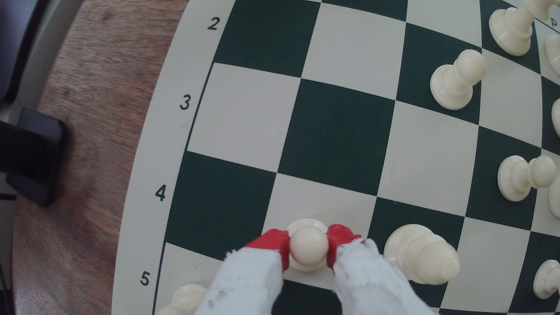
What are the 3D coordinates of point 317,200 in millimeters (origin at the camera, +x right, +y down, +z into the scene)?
(8, 13, 129)

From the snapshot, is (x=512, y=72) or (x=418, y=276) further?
(x=512, y=72)

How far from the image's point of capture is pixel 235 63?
139mm

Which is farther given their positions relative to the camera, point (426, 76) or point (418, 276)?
point (426, 76)

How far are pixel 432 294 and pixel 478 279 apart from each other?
0.070 ft

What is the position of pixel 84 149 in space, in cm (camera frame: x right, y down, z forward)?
(-9.8, -0.7, 14.1)

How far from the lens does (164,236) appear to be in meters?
0.132

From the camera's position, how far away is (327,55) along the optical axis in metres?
0.136

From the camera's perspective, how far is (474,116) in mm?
129

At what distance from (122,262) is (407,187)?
4.74 inches

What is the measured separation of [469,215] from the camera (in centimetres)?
12.4

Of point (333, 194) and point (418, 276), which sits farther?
point (333, 194)

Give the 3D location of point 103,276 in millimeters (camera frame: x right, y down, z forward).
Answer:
(-86, 51, 133)

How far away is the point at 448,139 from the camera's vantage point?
12.9 centimetres

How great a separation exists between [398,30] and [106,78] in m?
0.134

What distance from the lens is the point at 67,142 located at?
0.469 ft

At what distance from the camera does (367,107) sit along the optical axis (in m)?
0.133

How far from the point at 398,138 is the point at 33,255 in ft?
0.632

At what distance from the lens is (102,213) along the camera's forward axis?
0.137 meters

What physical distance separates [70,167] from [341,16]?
143 millimetres
